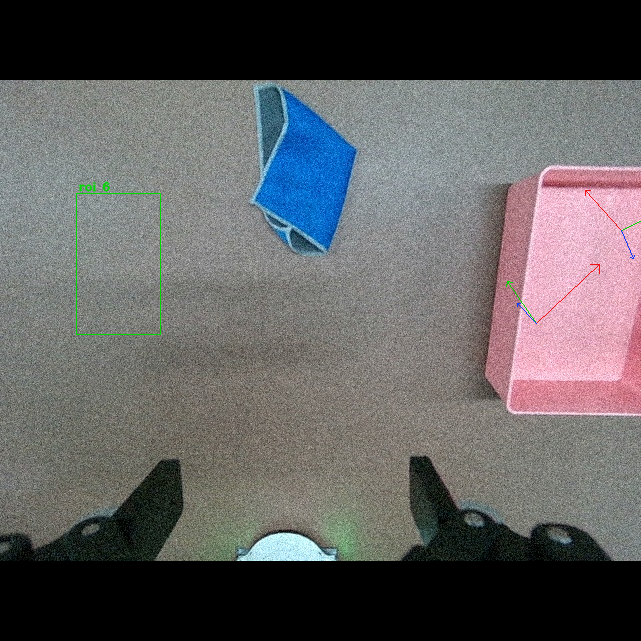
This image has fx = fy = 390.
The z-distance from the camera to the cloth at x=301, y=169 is 54.4 centimetres.
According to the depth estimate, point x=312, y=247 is 57.2 centimetres from the camera.
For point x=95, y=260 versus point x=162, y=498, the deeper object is point x=95, y=260.
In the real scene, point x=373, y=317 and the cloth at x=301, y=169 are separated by 24.2 centimetres, point to point.
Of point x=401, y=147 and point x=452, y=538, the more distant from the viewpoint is point x=401, y=147.
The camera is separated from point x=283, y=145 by 53.6 centimetres.
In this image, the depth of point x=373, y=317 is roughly 60.1 centimetres.
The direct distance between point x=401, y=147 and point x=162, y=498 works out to 53.5 centimetres.
